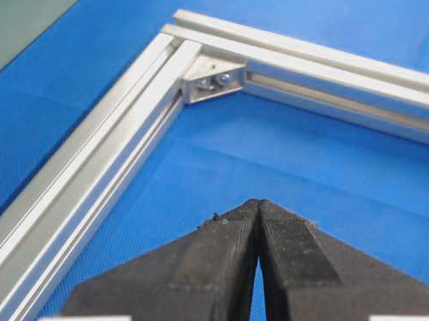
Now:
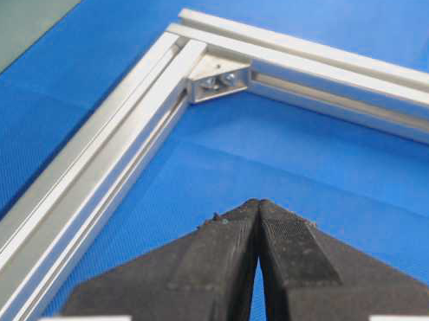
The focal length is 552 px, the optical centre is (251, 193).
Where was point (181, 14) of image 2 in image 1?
[176, 14]
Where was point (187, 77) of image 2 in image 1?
[182, 77]
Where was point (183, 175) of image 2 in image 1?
[178, 175]
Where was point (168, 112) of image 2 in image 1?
[163, 112]
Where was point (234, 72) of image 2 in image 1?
[229, 72]
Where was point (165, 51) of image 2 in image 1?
[159, 52]
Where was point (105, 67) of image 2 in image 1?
[100, 67]
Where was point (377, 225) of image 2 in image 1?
[373, 224]
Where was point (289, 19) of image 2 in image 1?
[285, 19]
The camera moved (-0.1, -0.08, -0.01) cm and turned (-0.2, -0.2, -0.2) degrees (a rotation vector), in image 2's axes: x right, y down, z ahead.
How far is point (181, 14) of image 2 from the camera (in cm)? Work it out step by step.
In image 1: (176, 14)
Lens distortion: small
With the camera's turn undone = (176, 14) rotated by (0.2, 0.2, 0.2) degrees = (179, 12)
Shift in x = 179 − 181 = -2 px, too small to triangulate
Estimated depth ≈ 33.7 cm
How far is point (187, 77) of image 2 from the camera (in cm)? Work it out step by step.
In image 1: (182, 77)
Lens distortion: small
With the camera's turn undone = (182, 77) rotated by (0.2, 0.2, 0.2) degrees = (184, 75)
Shift in x = 184 − 187 = -3 px, too small to triangulate
Estimated depth ≈ 31.2 cm
